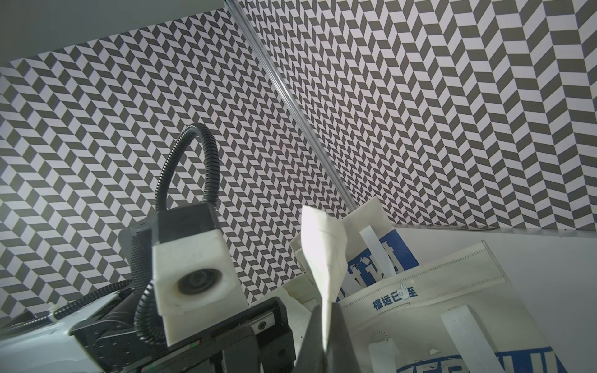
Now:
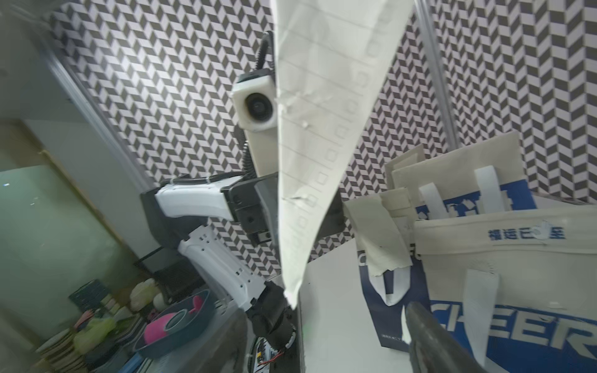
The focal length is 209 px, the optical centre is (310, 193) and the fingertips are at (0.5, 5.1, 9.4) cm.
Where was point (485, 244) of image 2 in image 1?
[374, 315]
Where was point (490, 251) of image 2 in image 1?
[379, 320]
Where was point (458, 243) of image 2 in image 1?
[358, 321]
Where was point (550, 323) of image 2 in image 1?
[437, 368]
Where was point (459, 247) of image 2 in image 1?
[360, 324]
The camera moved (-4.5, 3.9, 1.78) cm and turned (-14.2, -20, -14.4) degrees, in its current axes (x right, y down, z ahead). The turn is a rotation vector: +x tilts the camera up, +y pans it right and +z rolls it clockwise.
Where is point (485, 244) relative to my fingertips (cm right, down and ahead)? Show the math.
Match in image 1: (374, 315)
Lens distortion: small
Without the rotation = (374, 315) rotated by (14.2, 20, 14.4) degrees = (422, 287)
Shift in x = 422 − 485 = -63 px
Pixels from centre = 422 − 310 = 112 px
Depth = (focal length × move right − pixels from centre × move ahead) / shift = (209 × (-4.5) − 112 × 1.78) / (-63) = (-940.5 − 199.36) / (-63) = -1139.86 / (-63) = 18.1 cm
Right of the camera ≈ 15.2 cm
Down from the camera ≈ 4.2 cm
From the fingertips = (right, down, depth) − fingertips = (15.2, 4.2, 18.1) − (0.5, 5.1, 9.4) = (14.7, -0.9, 8.7) cm
Would closing now pinch that exact spot? no
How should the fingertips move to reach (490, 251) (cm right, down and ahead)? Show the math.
Match in image 1: (379, 320)
Lens distortion: small
Without the rotation = (379, 320) rotated by (14.2, 20, 14.4) degrees = (426, 293)
Shift in x = 426 − 490 = -64 px
Pixels from centre = 426 − 310 = 116 px
Depth = (focal length × move right − pixels from centre × move ahead) / shift = (209 × (-4.5) − 116 × 1.78) / (-64) = (-940.5 − 206.48) / (-64) = -1146.98 / (-64) = 17.9 cm
Right of the camera ≈ 15.4 cm
Down from the camera ≈ 4.7 cm
From the fingertips = (right, down, depth) − fingertips = (15.4, 4.7, 17.9) − (0.5, 5.1, 9.4) = (14.9, -0.4, 8.5) cm
Would closing now pinch that exact spot? no
